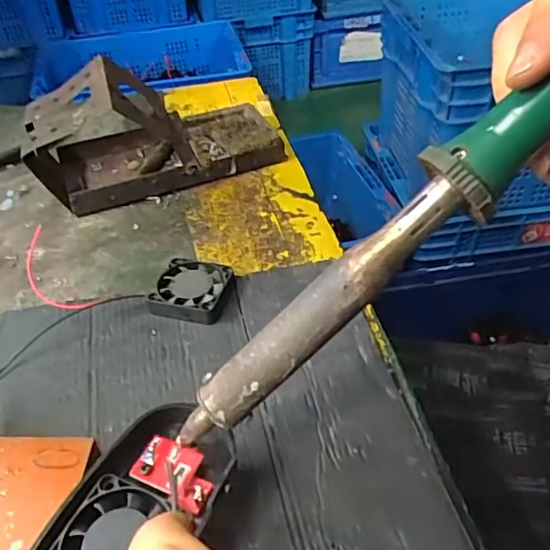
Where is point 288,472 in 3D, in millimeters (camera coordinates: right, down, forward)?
(6, 87, 252)

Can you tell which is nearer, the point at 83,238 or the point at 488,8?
the point at 83,238

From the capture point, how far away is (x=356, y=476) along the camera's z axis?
0.817ft

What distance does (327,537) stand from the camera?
0.231 metres

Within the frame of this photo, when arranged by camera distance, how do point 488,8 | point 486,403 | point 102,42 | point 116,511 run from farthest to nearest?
point 102,42
point 488,8
point 486,403
point 116,511

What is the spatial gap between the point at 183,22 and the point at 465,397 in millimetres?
1662

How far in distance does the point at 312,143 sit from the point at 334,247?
3.143 ft

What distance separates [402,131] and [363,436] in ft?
3.129

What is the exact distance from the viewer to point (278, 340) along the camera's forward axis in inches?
8.24

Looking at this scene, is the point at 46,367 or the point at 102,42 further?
the point at 102,42

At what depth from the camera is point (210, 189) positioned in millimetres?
418

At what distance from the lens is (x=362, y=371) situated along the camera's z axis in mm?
289

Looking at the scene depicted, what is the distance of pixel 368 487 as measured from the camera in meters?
0.245

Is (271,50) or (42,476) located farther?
(271,50)

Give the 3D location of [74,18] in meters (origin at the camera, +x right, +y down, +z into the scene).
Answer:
(-0.600, -0.766, 1.715)

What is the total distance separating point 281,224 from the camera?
386mm

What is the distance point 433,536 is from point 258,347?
104mm

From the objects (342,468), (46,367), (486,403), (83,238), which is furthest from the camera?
(486,403)

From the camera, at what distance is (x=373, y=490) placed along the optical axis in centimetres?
24.3

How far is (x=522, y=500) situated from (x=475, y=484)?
32 mm

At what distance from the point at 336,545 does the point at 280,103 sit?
6.420ft

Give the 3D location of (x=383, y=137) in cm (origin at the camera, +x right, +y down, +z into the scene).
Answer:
(23.7, -30.0, 125.6)

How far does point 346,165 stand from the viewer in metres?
1.315
